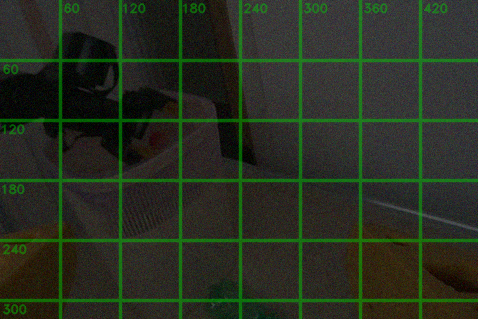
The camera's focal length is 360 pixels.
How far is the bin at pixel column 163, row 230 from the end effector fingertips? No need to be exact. 44 cm
